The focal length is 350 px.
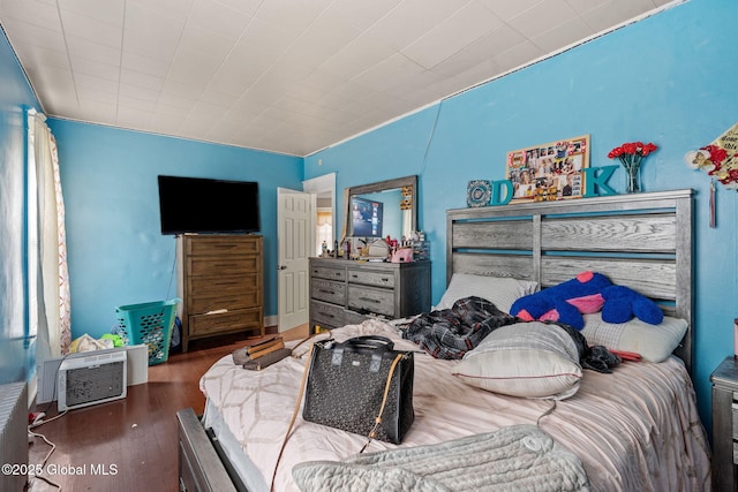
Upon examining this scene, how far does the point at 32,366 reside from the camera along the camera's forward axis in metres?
2.79

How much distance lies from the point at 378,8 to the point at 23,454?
2.79 meters

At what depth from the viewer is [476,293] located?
251 cm

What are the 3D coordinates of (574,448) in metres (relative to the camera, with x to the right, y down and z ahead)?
(0.57, 0.56, 0.96)

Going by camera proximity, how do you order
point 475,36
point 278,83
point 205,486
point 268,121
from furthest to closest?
point 268,121 → point 278,83 → point 475,36 → point 205,486

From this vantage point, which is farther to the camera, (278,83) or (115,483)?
(278,83)

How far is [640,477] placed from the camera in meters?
1.06

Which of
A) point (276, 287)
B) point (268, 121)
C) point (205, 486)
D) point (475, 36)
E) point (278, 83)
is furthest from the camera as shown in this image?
point (276, 287)

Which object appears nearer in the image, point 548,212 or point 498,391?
point 498,391

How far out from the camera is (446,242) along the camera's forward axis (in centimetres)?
303

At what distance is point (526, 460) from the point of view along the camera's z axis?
0.89 meters

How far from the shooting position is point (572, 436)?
102 centimetres

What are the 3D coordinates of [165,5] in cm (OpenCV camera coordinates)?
(-110, -130, 189)

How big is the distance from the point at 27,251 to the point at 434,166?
3.39 metres

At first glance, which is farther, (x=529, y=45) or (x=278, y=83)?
(x=278, y=83)

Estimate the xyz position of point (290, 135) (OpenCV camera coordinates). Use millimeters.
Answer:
(-959, -1344, 4242)

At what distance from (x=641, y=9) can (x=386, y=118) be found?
7.14ft

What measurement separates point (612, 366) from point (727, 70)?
5.26 ft

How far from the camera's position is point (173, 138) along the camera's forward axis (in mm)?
4285

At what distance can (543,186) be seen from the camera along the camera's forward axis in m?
2.46

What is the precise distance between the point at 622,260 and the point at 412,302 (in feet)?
5.21

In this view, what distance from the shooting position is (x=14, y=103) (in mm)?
2379

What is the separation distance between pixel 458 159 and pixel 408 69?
0.87 metres
